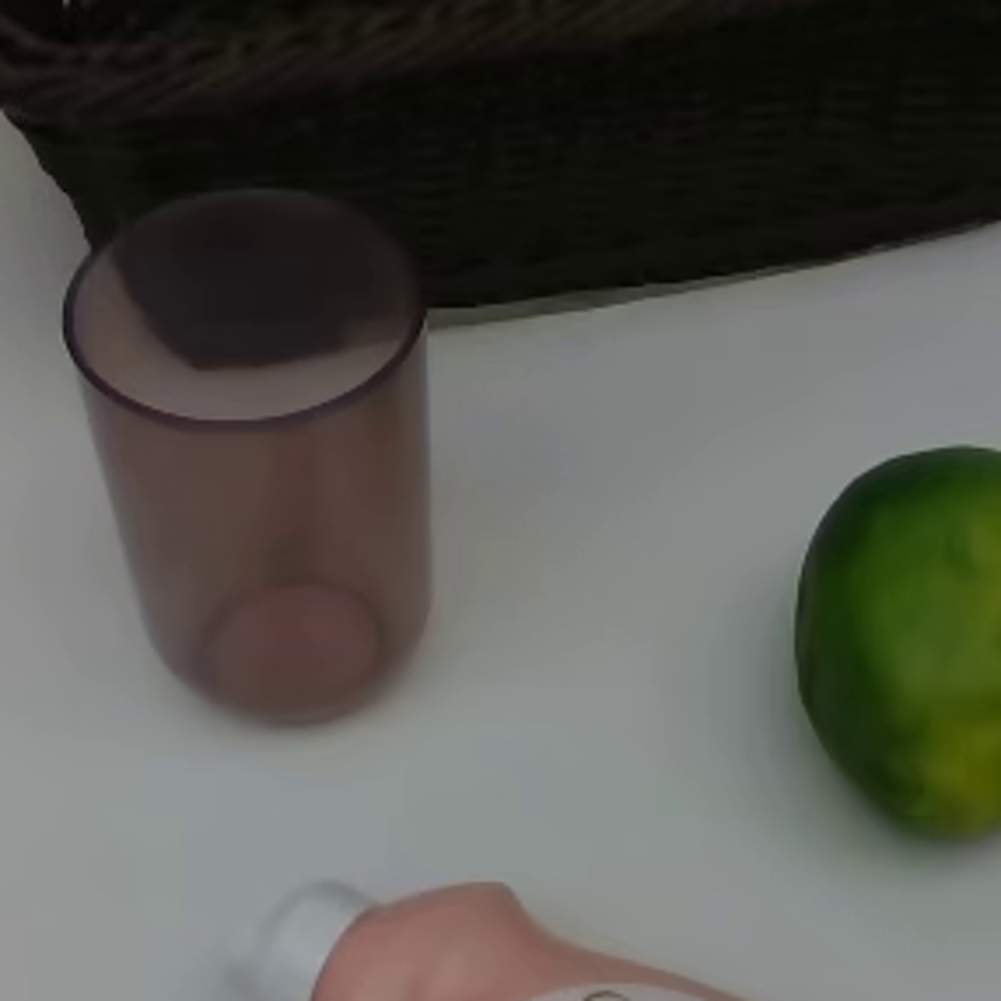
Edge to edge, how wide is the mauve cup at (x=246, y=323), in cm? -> Approx. 6.3 cm.
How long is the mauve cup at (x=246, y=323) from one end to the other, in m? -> Approx. 0.111 m.
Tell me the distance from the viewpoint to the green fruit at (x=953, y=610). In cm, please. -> Approx. 41.1 cm.
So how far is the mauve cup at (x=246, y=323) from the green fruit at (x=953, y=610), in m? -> Approx. 0.153 m.
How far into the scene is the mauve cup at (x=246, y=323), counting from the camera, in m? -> Approx. 0.432 m.
